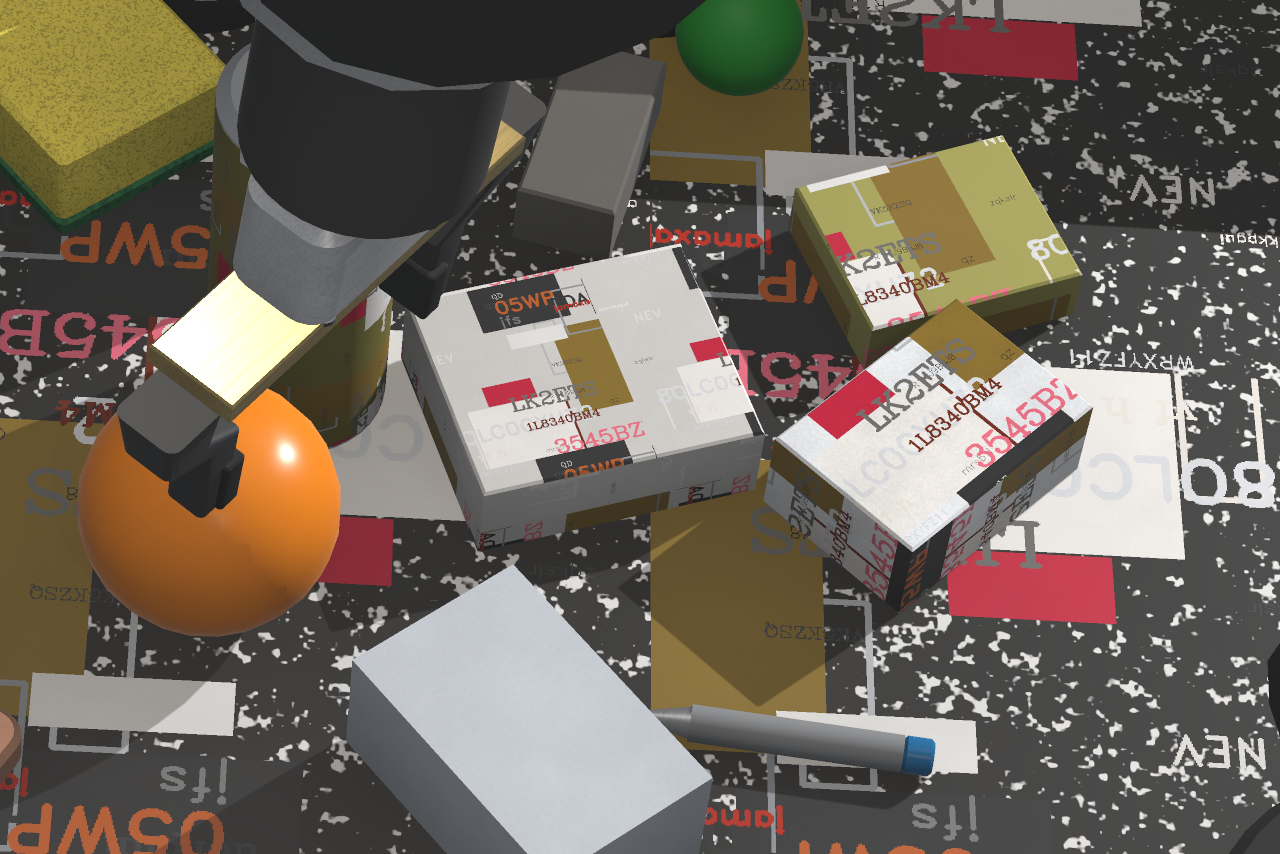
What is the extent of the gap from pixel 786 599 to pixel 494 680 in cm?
11.3

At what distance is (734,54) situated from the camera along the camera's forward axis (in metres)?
1.57

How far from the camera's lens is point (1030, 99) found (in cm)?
161.0

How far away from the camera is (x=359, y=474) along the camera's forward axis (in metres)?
1.50

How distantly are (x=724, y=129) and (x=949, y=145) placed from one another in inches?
2.77

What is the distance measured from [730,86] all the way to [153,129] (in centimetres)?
18.0

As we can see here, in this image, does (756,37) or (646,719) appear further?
(756,37)

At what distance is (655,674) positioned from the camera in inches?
57.55

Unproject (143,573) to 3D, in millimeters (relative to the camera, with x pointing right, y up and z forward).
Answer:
(-137, -40, 1414)

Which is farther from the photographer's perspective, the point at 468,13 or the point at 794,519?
the point at 794,519

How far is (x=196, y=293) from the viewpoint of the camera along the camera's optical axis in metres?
1.53

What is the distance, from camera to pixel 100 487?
1.42 metres

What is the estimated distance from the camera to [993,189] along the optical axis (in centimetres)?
155.8

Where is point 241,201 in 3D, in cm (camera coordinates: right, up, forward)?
(-11.0, 6.2, 141.4)

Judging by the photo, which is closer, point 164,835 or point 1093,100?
point 164,835

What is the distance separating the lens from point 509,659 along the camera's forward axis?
141.2 centimetres

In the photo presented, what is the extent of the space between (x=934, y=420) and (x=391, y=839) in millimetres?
205

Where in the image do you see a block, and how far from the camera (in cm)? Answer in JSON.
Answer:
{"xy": [589, 154], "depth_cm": 154.8}
